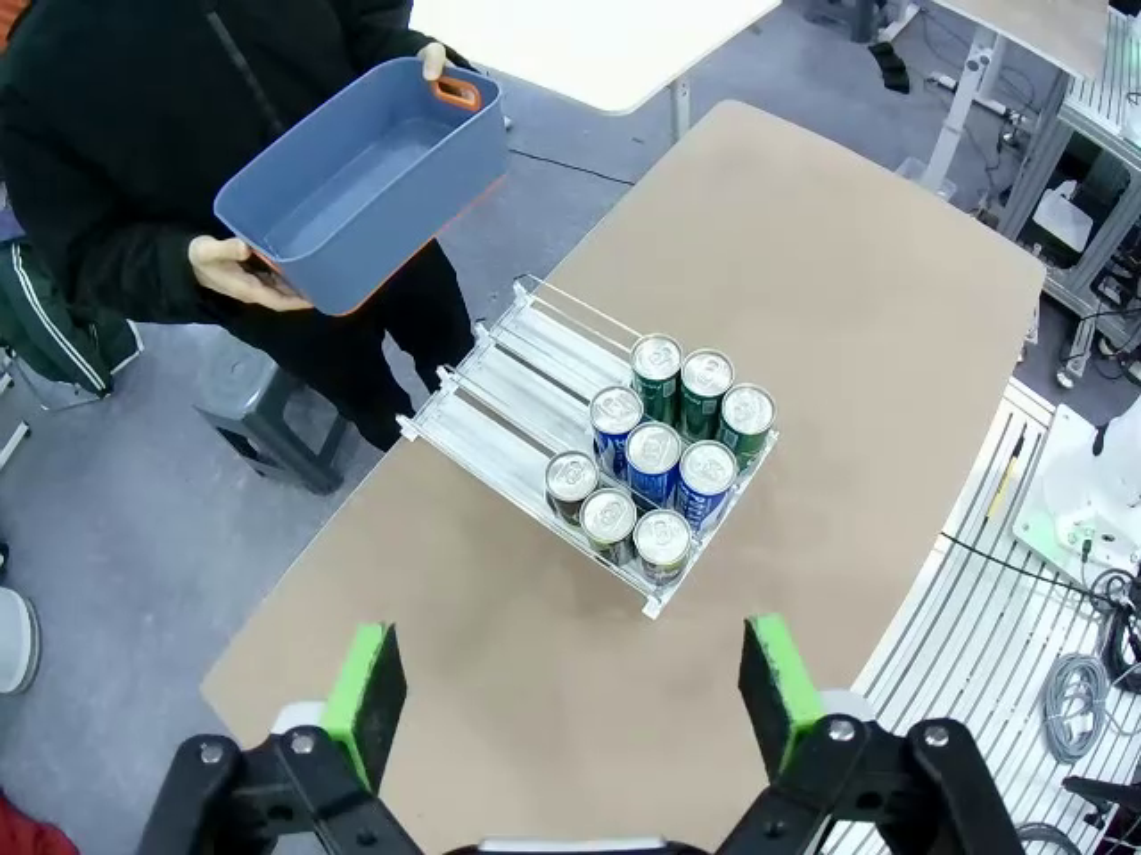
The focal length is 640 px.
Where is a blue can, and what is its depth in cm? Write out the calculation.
Pixel: (655, 444)
Endpoints: (628, 464), (676, 464)
Size in the image = 676 - 628 = 48 px
Actual size ≈ 4.3 cm
Depth = focal length * actual size / size in the image = 640 * 4.3 / 48 = 57.3 cm
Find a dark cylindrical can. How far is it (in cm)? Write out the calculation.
Pixel: (655, 357)
Endpoints: (633, 377), (678, 380)
Size in the image = sqrt((678 - 633)^2 + (380 - 377)^2) = 45 px
Actual size ≈ 4.4 cm
Depth = focal length * actual size / size in the image = 640 * 4.4 / 45 = 62.6 cm
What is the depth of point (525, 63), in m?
1.08
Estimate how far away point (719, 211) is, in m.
0.86
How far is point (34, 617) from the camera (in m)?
1.63
